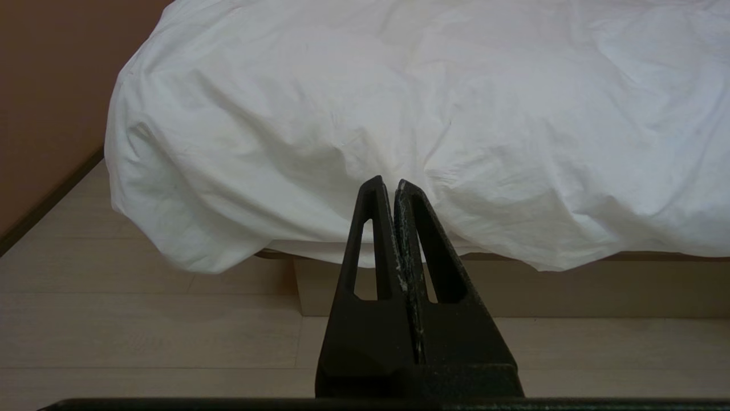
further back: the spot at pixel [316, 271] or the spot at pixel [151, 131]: spot at pixel [316, 271]
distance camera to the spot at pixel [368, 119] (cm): 46.2
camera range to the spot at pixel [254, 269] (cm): 98.0
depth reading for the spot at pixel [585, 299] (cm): 83.9
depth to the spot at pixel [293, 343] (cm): 83.0
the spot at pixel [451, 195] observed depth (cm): 47.5
